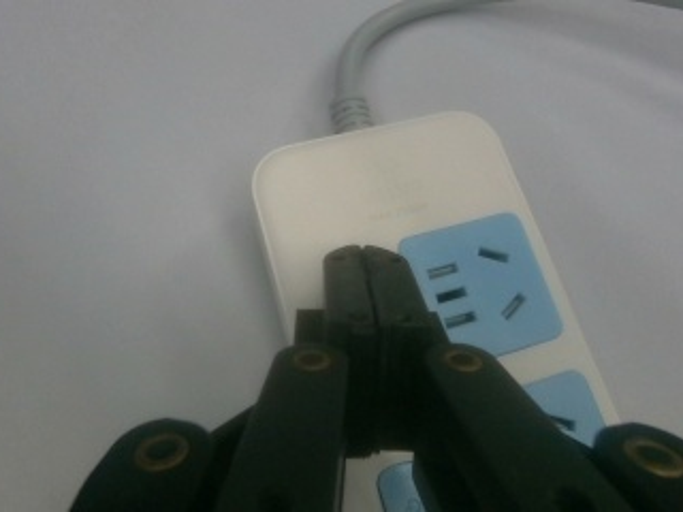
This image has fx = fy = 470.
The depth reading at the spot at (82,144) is 15 centimetres.
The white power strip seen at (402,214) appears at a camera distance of 12 centimetres.
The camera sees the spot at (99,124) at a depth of 15 centimetres.
